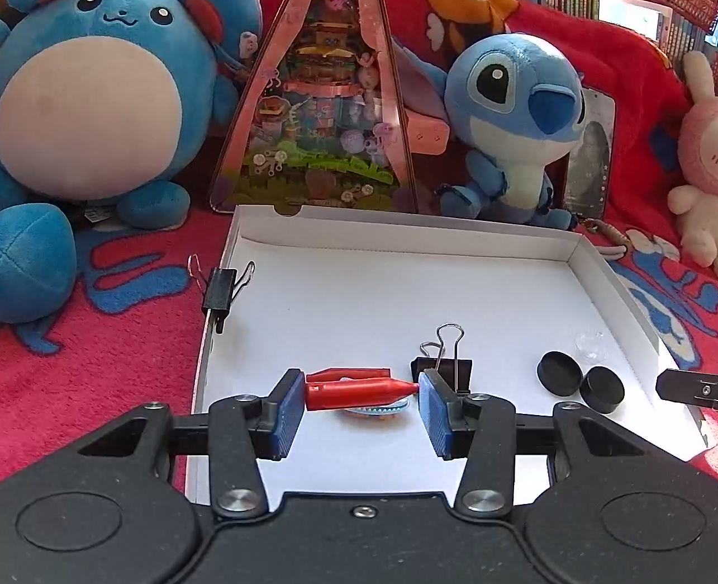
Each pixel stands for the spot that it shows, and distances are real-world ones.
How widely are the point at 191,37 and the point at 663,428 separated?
44.7 cm

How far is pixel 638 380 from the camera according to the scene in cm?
25.8

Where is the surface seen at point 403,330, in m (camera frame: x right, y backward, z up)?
(0.028, -0.264, -0.024)

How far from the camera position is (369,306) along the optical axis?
0.901 ft

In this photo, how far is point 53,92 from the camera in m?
0.196

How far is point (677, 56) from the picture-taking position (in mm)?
394

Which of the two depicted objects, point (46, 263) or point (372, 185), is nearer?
point (46, 263)

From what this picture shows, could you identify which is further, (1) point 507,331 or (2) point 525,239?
(2) point 525,239

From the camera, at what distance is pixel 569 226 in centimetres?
37.8

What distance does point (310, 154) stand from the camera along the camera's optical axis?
0.328 metres

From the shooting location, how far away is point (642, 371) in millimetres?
257

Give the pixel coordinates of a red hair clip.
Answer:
(350, 394)

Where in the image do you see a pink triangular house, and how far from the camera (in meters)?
[322, 111], 0.311 meters

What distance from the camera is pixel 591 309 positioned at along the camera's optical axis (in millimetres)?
311

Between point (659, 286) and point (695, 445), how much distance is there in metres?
0.234

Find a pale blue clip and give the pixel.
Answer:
(375, 411)

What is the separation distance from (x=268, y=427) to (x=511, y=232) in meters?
0.287

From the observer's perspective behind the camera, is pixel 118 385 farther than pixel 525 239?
No

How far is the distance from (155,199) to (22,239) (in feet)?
0.406

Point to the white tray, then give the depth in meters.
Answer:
(478, 244), 0.331 meters

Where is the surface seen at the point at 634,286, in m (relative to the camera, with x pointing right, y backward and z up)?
(0.278, -0.356, 0.004)
